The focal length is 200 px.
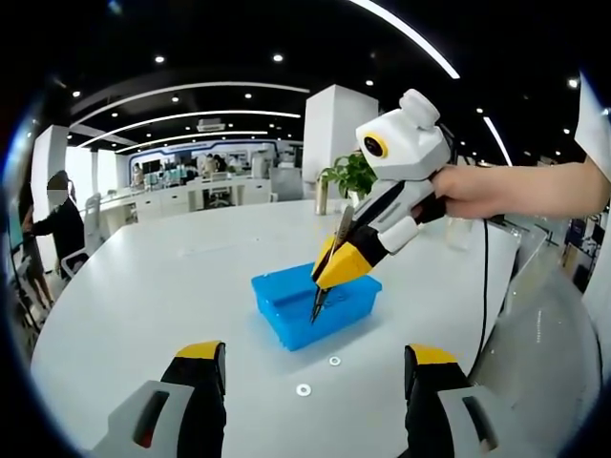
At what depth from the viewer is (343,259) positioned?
16.5cm

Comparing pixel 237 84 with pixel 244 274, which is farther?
pixel 237 84

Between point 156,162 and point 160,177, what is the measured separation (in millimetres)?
470

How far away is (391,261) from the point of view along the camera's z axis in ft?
1.626

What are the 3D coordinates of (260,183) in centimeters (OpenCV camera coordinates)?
(-77.9, -87.3, 257.1)

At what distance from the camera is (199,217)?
835 millimetres

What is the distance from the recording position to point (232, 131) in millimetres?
4331

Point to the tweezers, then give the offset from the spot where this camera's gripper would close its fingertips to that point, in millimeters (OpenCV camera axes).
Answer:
(318,303), offset (-3, -5, 74)

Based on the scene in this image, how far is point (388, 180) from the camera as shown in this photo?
198mm

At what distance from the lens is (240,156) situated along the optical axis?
184.11 inches

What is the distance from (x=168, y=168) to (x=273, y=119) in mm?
3016

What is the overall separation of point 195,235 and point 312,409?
64.7cm

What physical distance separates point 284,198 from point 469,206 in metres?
2.541

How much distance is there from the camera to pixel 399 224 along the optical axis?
149mm

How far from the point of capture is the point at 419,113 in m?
0.124

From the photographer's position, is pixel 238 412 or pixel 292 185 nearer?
pixel 238 412

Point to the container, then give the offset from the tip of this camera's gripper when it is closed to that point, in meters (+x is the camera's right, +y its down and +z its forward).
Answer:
(286, 296), offset (-0.055, 0.024, 0.219)

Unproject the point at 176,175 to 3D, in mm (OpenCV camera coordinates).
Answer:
(-3420, -1764, 3772)
